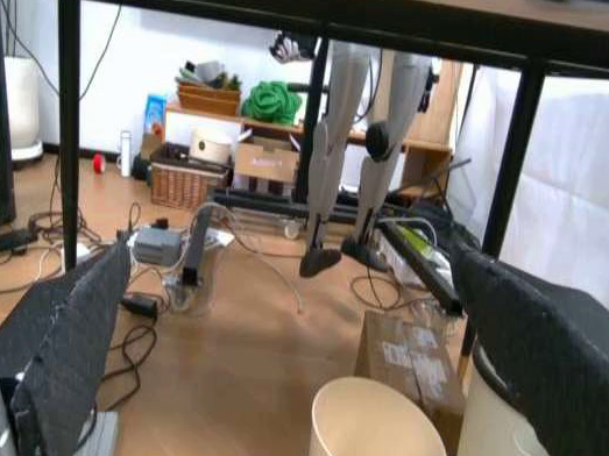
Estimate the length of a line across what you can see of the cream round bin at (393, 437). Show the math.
Actual size: about 23.3 cm
Opposite edges: (311, 437), (440, 437)
Apparent size = 440 - 311 = 129 px
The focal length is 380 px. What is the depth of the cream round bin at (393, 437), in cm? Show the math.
Depth = focal length * actual size / apparent size = 380 * 23.3 / 129 = 68.6 cm
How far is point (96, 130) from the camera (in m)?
2.663
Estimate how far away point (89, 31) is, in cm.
249.7
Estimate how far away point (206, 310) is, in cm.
139.6
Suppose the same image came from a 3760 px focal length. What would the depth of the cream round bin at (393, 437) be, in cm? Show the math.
Depth = focal length * actual size / apparent size = 3760 * 23.3 / 129 = 679.1 cm
